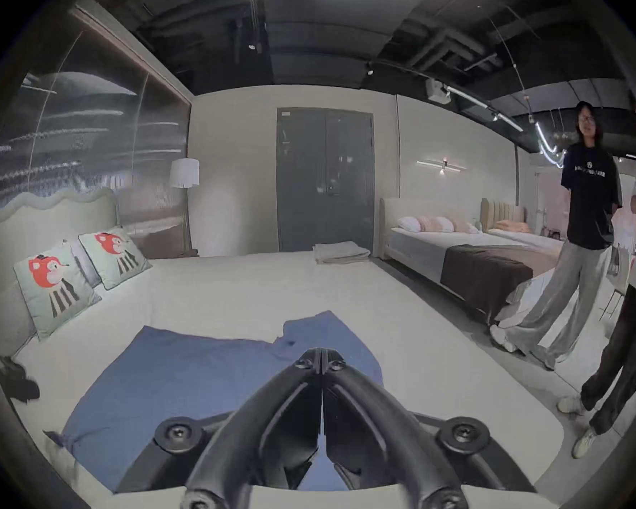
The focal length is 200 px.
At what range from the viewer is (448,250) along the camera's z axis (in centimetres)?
155.5

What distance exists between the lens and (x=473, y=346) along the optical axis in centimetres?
37.8

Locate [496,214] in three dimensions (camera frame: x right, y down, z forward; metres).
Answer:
(3.711, -0.893, 3.132)

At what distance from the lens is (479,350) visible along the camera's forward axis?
360 mm

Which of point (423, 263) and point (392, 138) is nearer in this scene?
point (423, 263)

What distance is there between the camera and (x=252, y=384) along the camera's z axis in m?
0.320

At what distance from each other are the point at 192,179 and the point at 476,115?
16.608ft

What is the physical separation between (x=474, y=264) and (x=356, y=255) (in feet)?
3.200

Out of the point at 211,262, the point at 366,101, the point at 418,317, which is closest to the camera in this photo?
the point at 418,317

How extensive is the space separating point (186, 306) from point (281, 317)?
36.1 centimetres

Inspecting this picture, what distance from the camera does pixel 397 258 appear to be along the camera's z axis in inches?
100.28

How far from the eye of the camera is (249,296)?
0.704 m

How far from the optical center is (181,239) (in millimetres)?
2376

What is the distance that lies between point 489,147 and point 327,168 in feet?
12.015

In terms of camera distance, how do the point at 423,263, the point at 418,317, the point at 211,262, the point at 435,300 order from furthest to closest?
the point at 423,263 → the point at 435,300 → the point at 211,262 → the point at 418,317

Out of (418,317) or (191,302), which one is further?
(191,302)

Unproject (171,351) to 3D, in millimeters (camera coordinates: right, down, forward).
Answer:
(-362, 231, 379)

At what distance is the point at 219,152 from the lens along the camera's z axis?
2.504 metres

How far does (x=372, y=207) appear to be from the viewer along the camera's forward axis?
2.983 m

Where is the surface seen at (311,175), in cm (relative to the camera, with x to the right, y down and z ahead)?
(-10.0, -112.5, 276.5)

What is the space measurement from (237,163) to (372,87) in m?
2.467

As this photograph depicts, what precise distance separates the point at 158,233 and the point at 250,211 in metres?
1.302
